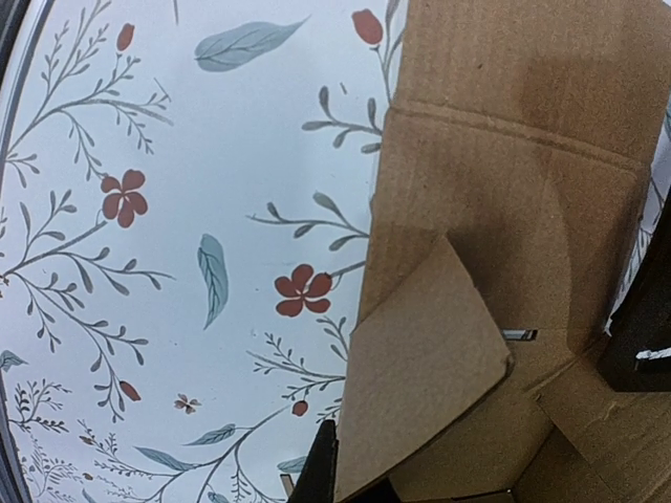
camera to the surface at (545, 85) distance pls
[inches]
3.3 in
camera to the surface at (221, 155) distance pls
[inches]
3.6 in
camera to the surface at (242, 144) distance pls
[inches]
3.6 in
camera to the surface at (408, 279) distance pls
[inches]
4.0 in
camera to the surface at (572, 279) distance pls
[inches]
4.0 in
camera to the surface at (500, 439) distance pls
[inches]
5.0 in
